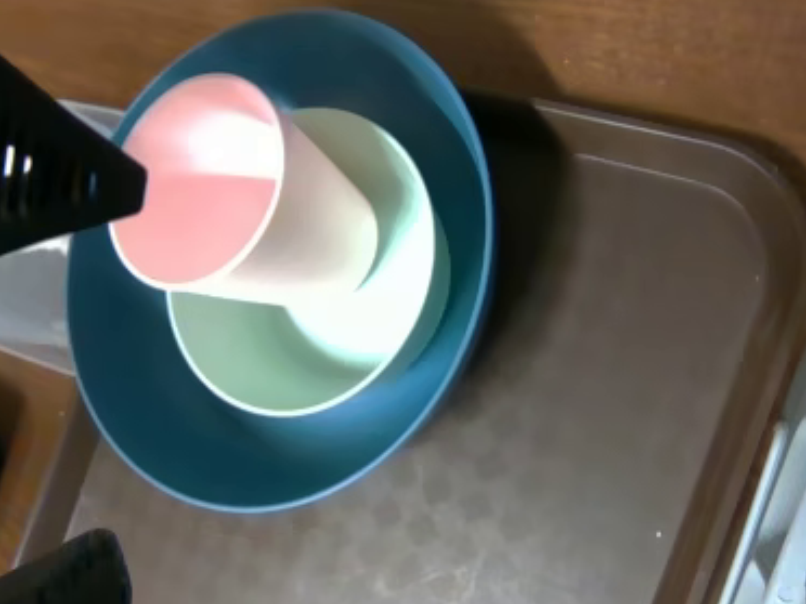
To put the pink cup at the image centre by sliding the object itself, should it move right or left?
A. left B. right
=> B.
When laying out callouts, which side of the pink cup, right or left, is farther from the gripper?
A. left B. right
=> A.
